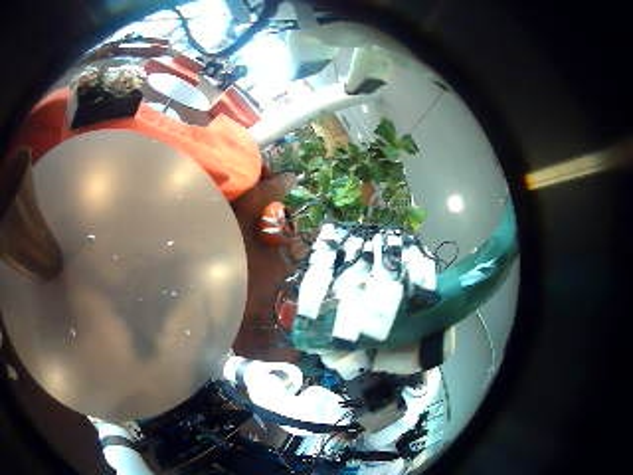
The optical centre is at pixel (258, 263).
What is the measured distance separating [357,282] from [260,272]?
192.1 centimetres

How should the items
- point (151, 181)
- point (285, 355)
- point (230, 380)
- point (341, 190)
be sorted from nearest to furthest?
point (151, 181) → point (230, 380) → point (341, 190) → point (285, 355)

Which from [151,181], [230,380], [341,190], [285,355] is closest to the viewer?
[151,181]

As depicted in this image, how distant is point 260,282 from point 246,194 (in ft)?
4.384

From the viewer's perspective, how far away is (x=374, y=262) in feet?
0.256

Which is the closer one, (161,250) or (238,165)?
(161,250)

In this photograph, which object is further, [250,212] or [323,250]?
[250,212]

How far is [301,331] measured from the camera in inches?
4.97

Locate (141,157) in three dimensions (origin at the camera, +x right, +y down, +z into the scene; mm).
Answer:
(-382, -353, 338)

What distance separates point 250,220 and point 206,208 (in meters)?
1.596

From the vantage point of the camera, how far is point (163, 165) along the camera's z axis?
1.329 feet

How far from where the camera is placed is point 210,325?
0.440 metres

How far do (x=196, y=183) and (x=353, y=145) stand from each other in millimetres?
1971

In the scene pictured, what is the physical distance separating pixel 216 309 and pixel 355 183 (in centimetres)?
103.5

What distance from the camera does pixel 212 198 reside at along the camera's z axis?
0.574 meters

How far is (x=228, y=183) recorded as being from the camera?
128.3 centimetres

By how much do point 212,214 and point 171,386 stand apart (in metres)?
0.592

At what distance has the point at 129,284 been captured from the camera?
0.285 metres

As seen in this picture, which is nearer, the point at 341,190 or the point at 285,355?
the point at 341,190

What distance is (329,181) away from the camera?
89.7 centimetres

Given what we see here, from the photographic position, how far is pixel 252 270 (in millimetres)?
1871

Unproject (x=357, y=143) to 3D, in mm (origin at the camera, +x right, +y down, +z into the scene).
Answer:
(1178, -1415, 1200)

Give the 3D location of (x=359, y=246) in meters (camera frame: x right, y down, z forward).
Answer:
(0.075, -0.013, 0.095)
